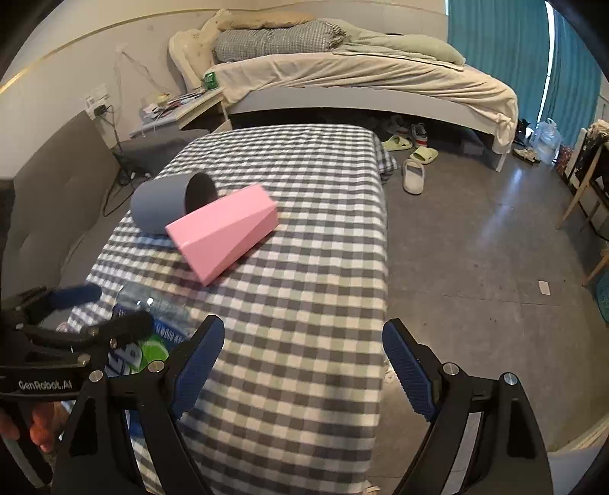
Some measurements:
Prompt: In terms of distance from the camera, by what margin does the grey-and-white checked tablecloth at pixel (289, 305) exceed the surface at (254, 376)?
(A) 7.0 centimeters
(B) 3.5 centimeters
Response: (B)

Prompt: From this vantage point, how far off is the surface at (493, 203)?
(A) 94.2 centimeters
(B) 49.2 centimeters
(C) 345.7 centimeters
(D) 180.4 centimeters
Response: (A)

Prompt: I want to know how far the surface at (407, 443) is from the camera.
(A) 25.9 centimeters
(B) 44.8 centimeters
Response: (B)

